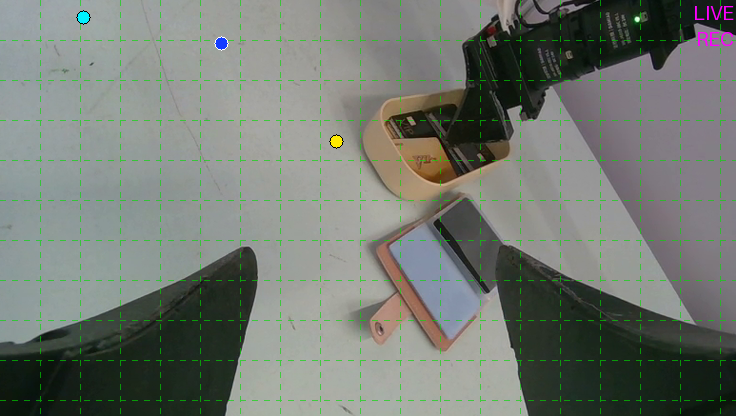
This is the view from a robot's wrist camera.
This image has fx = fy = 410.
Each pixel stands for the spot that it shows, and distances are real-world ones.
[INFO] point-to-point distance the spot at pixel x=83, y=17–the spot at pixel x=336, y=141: 22.1cm
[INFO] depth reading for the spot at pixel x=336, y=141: 39.9cm
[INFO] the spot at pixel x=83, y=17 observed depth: 31.8cm
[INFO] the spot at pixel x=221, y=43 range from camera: 37.9cm
